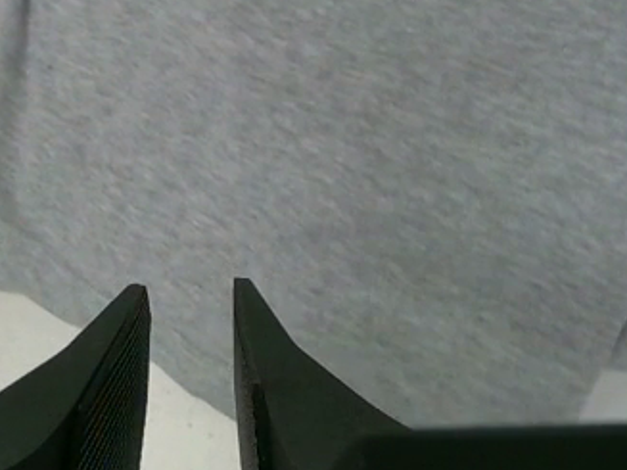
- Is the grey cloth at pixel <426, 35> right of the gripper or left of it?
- Right.
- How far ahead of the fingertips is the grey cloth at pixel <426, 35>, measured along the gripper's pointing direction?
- 10.5 cm.
